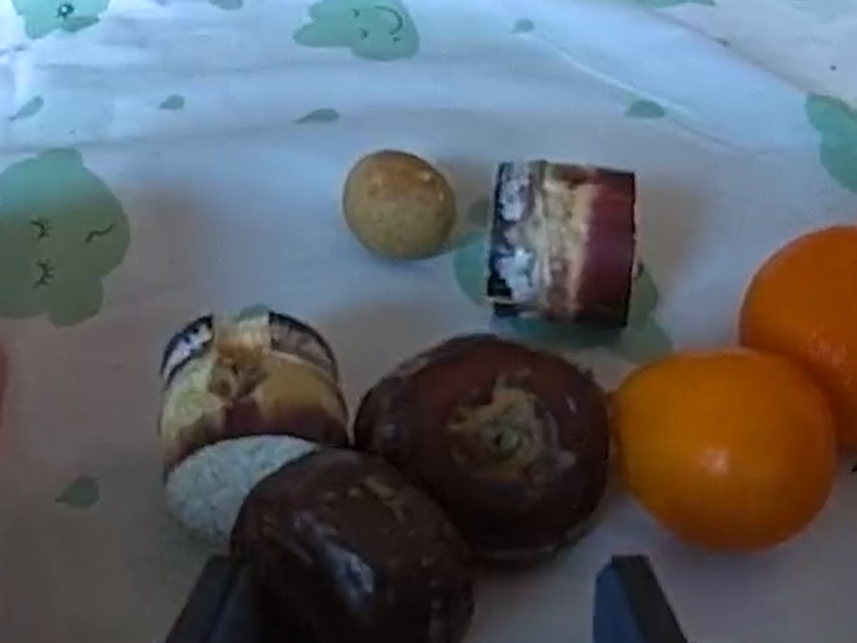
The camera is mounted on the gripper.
Prompt: Pulled directly away from the camera, would the small yellow-brown fruit located at [400, 206] lead the way ahead of the dark fruit located at [362, 571]?
Response: yes

Prompt: Scrolling through this picture from its upper end, which of the dark fruit located at [362, 571] or the small yellow-brown fruit located at [400, 206] do you come across first?
Response: the small yellow-brown fruit

